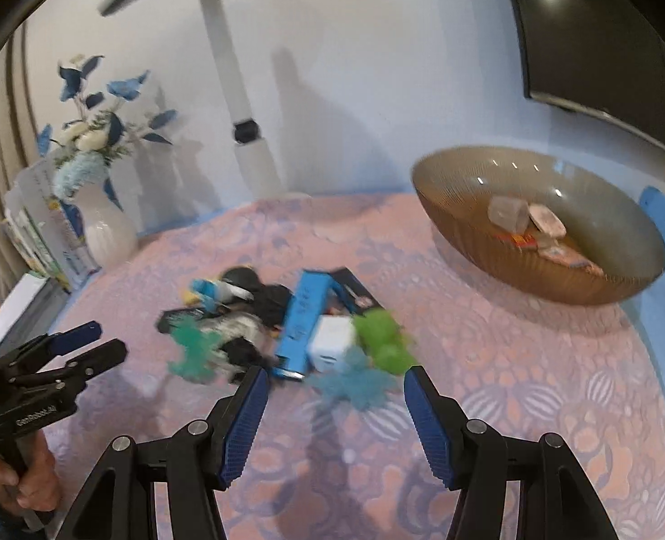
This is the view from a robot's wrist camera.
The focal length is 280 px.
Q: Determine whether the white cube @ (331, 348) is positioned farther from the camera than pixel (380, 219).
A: no
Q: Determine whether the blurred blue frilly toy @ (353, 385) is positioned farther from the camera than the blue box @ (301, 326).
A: no
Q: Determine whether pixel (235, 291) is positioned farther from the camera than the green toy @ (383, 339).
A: yes
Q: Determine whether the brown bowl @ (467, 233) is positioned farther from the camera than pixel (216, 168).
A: no
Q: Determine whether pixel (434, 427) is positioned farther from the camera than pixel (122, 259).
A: no
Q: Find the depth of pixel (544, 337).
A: ~15.3cm
